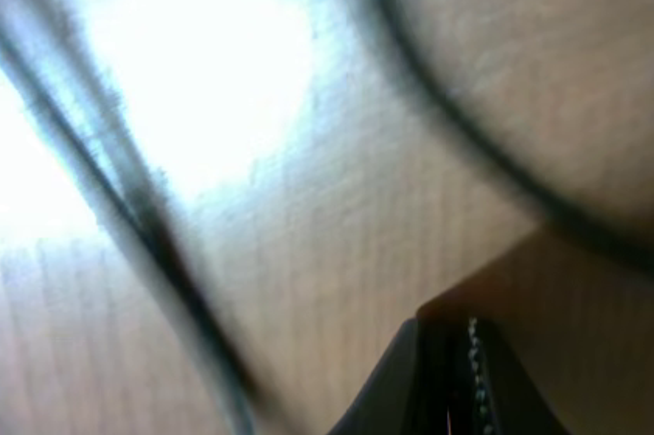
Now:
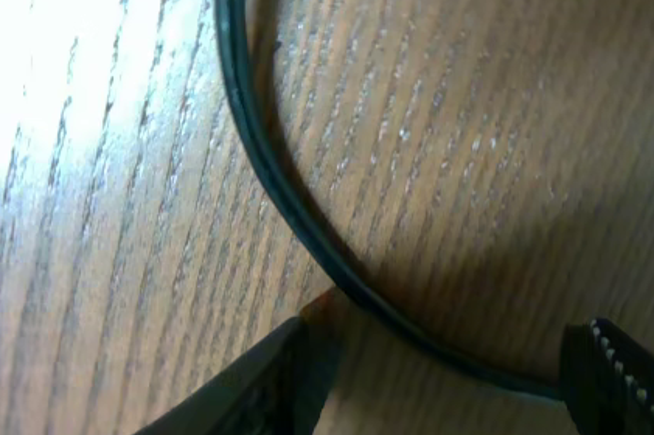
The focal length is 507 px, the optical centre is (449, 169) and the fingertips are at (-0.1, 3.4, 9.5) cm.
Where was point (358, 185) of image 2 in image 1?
[509, 83]
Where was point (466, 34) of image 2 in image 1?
out of view
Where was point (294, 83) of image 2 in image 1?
out of view
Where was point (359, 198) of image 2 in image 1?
[513, 97]
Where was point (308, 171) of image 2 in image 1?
[449, 76]
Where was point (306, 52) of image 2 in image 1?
out of view
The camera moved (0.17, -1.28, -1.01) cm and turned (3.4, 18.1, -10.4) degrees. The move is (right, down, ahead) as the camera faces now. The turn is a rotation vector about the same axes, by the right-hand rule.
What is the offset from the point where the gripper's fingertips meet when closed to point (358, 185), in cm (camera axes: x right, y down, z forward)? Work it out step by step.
Same point in image 1: (509, 83)
Lens distortion: small
Without the rotation = (509, 83) rotated by (-3.4, -18.1, 10.4) degrees = (360, 111)
Shift in y = 111 - 185 = -74 px
Pixels from centre = 111 - 169 = -58 px
Depth = (focal length * move down - pixels from centre * move ahead) / shift = (507 * (-1.28) - (-58) * (-1.01)) / (-74) = (-648.96 - 58.58) / (-74) = -707.54 / (-74) = 9.6 cm
Right of the camera = (x - centre x) * depth / focal length = (358 - 449) * 9.6 / 507 = -1.7 cm
Down from the camera = (y - centre y) * depth / focal length = (185 - 169) * 9.6 / 507 = 0.3 cm
Offset = (right, down, depth) - fingertips = (-1.7, 0.3, 9.6) - (-0.1, 3.4, 9.5) = (-1.6, -3.1, 0.1) cm
Between the fingers? no
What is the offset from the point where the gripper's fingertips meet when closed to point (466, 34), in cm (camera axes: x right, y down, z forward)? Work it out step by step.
Same point in image 1: out of view, so can't triangulate
Depth ~ 8.8 cm
Right of the camera = (x - centre x) * depth / focal length = (466 - 449) * 8.8 / 507 = 0.3 cm
Down from the camera = (y - centre y) * depth / focal length = (34 - 169) * 8.8 / 507 = -2.3 cm
Offset = (right, down, depth) - fingertips = (0.3, -2.3, 8.8) - (-0.1, 3.4, 9.5) = (0.4, -5.7, -0.7) cm
Between the fingers? no
